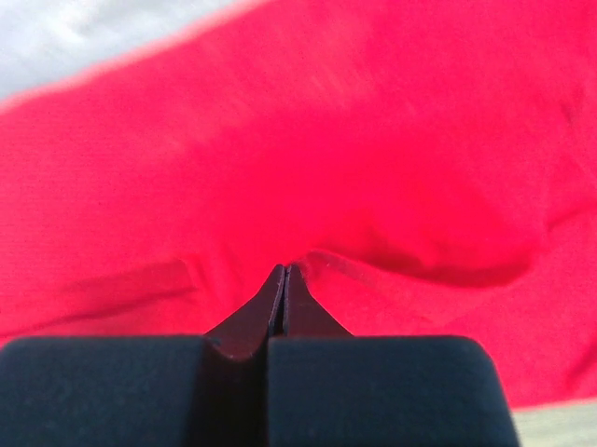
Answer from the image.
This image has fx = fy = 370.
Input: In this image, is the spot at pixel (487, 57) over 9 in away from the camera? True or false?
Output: false
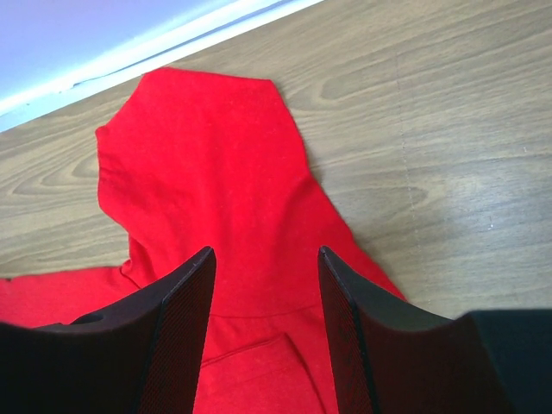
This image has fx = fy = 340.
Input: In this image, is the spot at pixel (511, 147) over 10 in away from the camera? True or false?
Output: false
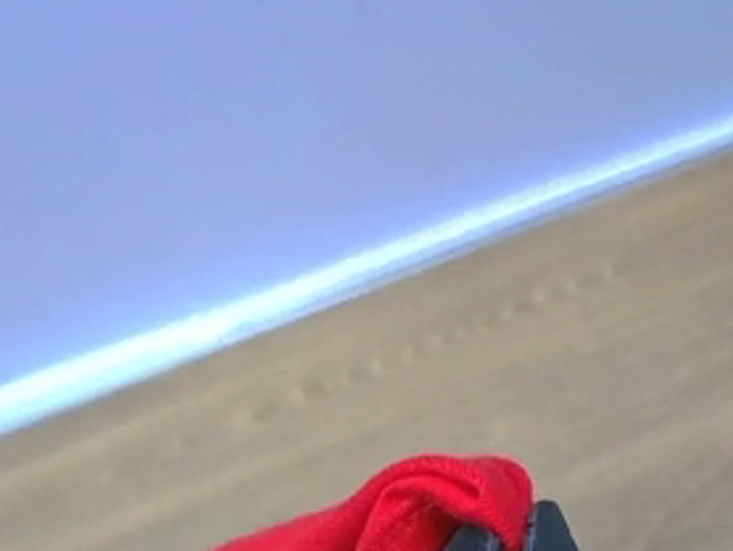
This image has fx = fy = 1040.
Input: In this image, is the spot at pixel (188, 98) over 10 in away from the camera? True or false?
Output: true
